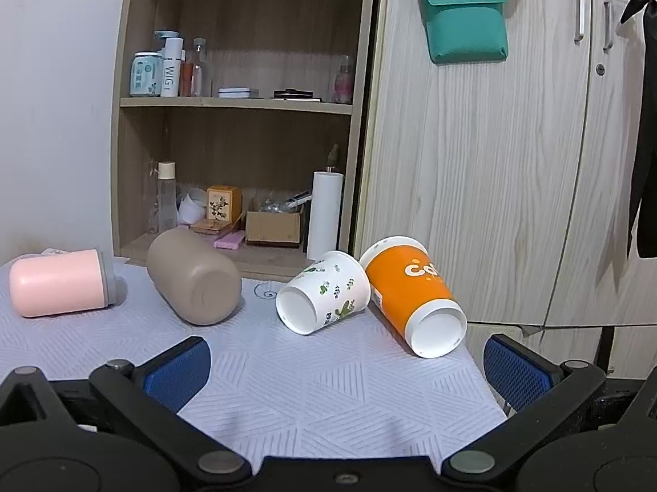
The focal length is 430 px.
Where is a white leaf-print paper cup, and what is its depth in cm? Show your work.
Position in the image: (323, 292)
Edges: (277, 312), (365, 272)
Apparent size = sqrt((365 - 277)^2 + (312 - 272)^2) = 97 px
Physical size: about 10.0 cm
Depth = focal length * physical size / apparent size = 430 * 10.0 / 97 = 44.3 cm
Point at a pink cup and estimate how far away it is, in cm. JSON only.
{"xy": [63, 281], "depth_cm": 36.1}
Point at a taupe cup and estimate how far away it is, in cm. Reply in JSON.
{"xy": [196, 285], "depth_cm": 38.5}
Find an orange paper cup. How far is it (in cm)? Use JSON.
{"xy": [414, 296], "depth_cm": 40.8}
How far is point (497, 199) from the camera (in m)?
0.71
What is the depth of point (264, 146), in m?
1.02
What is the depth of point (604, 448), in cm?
5.4
